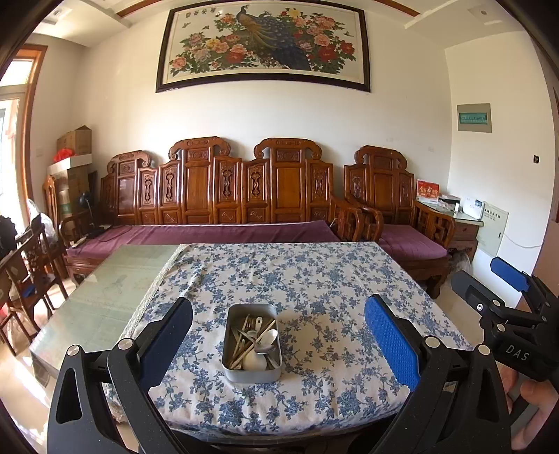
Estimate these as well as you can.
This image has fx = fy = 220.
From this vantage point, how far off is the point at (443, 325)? About 0.483m.
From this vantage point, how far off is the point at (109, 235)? About 1.313m.
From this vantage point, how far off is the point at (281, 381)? About 0.382m.
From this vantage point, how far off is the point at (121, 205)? About 1.543m.
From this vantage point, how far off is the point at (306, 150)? About 1.567m.
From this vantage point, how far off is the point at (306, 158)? About 1.578m.
